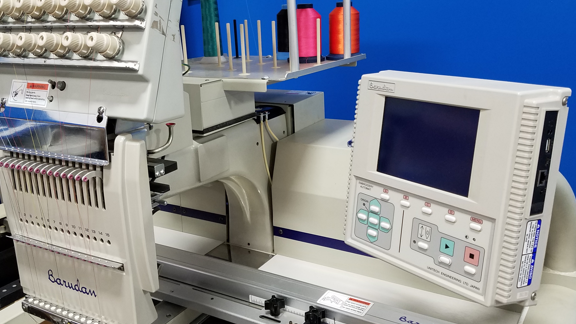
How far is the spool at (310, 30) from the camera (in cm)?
116.5
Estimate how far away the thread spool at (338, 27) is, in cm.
119.6
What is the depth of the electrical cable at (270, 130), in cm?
100.0
